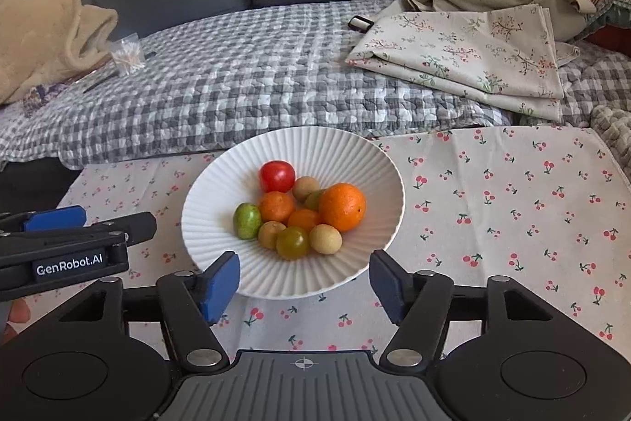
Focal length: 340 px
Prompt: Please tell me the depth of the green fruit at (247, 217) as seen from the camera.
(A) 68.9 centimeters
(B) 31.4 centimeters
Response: (B)

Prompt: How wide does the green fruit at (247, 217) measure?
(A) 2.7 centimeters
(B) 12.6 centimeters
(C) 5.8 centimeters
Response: (A)

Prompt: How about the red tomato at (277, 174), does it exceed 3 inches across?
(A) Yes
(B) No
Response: (B)

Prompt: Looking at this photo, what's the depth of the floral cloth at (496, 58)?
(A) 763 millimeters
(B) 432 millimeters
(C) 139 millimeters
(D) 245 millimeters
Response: (B)

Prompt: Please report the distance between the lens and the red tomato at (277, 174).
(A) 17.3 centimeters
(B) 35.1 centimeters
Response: (B)

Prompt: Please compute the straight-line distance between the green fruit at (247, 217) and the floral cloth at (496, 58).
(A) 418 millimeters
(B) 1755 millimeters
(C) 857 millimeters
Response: (A)

